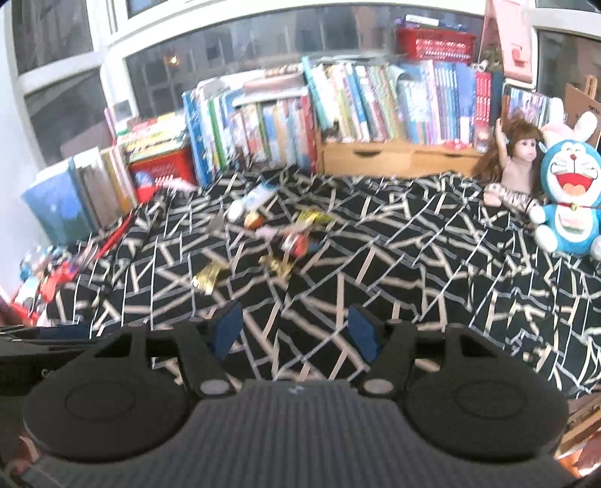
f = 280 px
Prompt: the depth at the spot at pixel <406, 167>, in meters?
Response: The depth is 0.703 meters.

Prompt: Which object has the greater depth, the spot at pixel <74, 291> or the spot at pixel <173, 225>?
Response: It's the spot at pixel <173, 225>.

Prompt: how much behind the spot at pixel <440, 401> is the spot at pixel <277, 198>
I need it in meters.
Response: About 0.656 meters further away.

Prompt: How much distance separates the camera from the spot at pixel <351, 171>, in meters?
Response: Roughly 0.739 meters.

